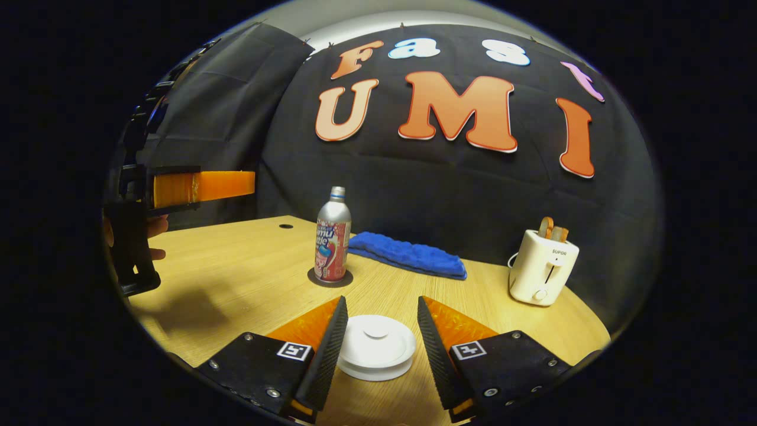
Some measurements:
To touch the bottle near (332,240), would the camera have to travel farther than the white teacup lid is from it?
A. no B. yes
B
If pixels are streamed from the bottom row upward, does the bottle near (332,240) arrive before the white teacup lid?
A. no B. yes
A
